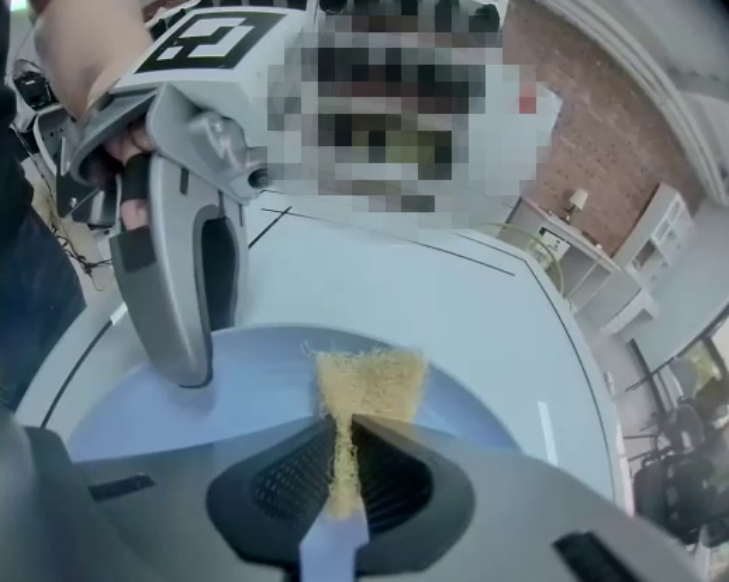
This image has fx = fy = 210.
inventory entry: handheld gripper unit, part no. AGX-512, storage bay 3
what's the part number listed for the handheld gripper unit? it's AGX-512
How far away from the viewer does the yellow sponge near (372, 376) sit? 11.4 cm
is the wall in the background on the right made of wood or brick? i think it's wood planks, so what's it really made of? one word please brick
What's the range from the camera to the point at (479, 391)? 15.2 cm
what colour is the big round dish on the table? it's a light blue, slightly purplish colour.
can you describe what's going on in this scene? a gripper is pinching a fibrous, sponge-like piece above a large round dish on a white table. on the left, a person's hand is holding another grey gripper device with a black and white marker on top. the room behind has a brick wall, some shelving, a small lamp and chairs, and part of the view is pixelated.
